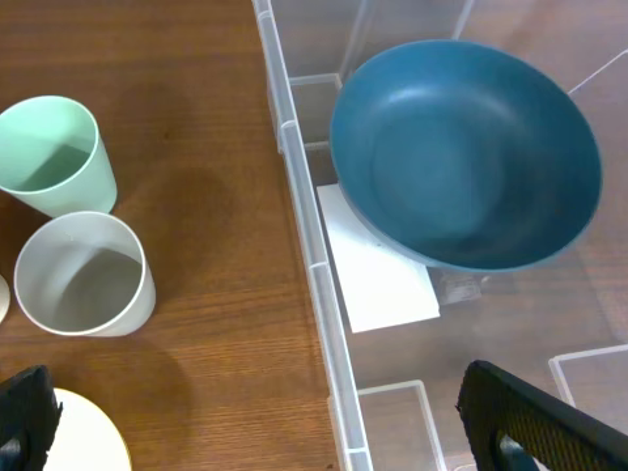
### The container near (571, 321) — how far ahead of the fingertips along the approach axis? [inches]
I'd say 7.8 inches.

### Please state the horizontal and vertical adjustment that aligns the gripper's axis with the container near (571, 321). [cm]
It's 24.3 centimetres right and 13.2 centimetres down.

